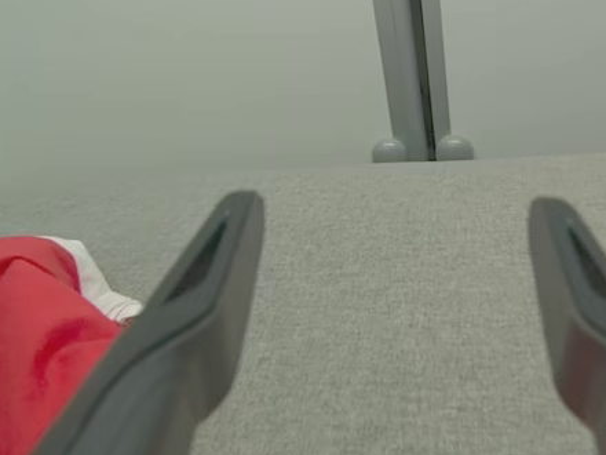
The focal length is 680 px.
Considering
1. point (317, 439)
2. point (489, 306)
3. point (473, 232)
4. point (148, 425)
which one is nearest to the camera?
point (148, 425)

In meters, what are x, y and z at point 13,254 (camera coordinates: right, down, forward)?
(-0.119, 0.010, 0.300)

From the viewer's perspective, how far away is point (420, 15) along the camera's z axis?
0.657 metres

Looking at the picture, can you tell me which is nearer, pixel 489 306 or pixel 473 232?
pixel 489 306

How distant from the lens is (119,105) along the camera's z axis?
2.599ft

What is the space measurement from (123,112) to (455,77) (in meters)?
0.379

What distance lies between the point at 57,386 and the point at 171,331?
172mm

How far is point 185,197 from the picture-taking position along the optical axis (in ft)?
1.421

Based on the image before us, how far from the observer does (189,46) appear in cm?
72.8

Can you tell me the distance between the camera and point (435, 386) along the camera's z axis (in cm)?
24.5

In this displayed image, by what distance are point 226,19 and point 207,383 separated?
2.161 ft

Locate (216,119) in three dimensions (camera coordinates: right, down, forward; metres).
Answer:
(-0.095, -0.122, 0.768)

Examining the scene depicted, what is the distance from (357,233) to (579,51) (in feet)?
1.312

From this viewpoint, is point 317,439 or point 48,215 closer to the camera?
point 317,439

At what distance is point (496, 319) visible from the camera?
26.7cm

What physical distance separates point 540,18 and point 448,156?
6.72 inches

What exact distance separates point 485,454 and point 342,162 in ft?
1.827

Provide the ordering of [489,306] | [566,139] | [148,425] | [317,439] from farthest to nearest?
1. [566,139]
2. [489,306]
3. [317,439]
4. [148,425]

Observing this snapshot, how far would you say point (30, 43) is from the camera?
77.9 centimetres

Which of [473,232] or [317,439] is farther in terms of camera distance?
[473,232]

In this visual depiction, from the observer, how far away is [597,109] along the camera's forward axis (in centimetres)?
64.3

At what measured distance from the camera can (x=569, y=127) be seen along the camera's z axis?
66.1 cm

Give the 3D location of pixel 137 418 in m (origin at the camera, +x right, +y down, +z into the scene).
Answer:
(-0.017, 0.019, 0.074)
